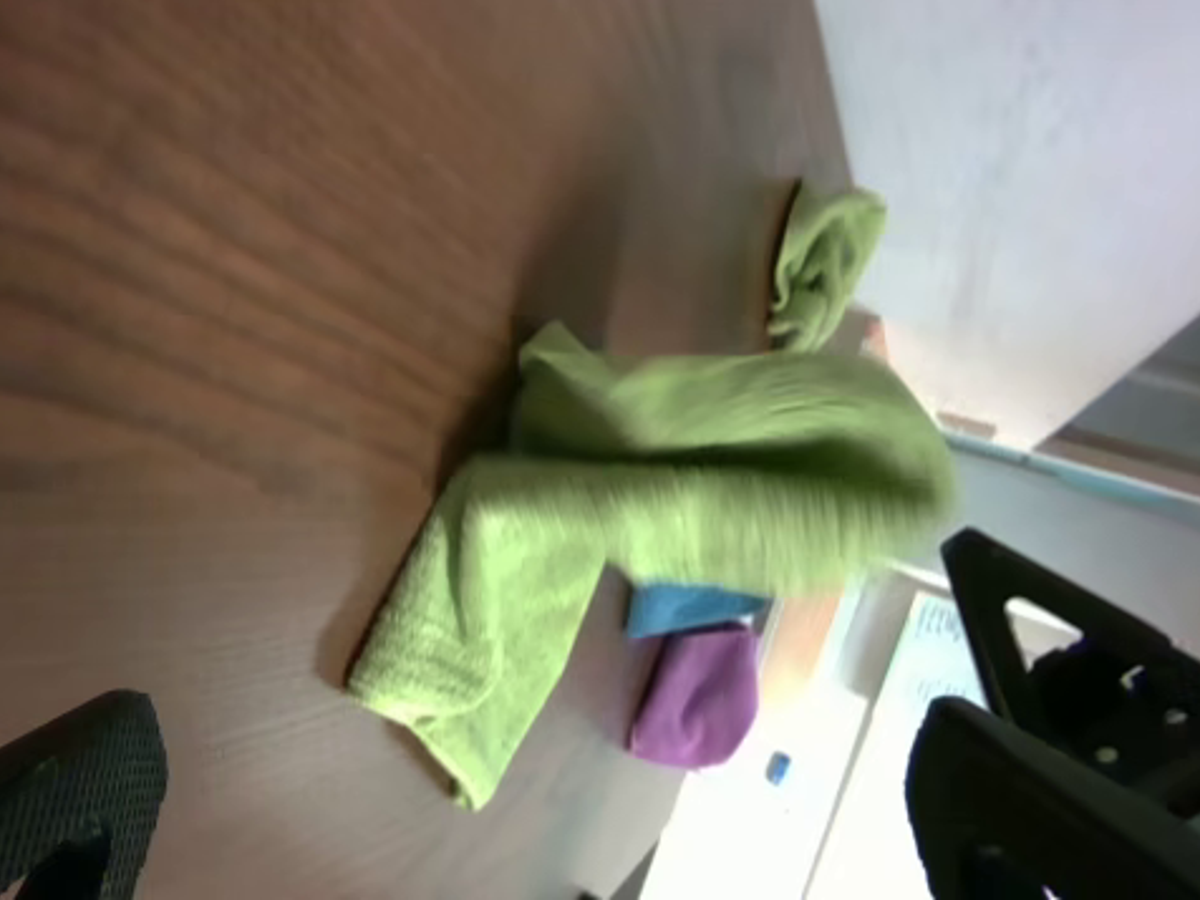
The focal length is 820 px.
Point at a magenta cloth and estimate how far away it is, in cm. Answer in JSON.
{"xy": [699, 712], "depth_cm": 70.9}
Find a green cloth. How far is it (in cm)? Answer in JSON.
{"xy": [732, 472], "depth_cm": 29.9}
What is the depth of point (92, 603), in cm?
19.2
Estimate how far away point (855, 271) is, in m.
0.673
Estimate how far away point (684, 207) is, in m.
0.446
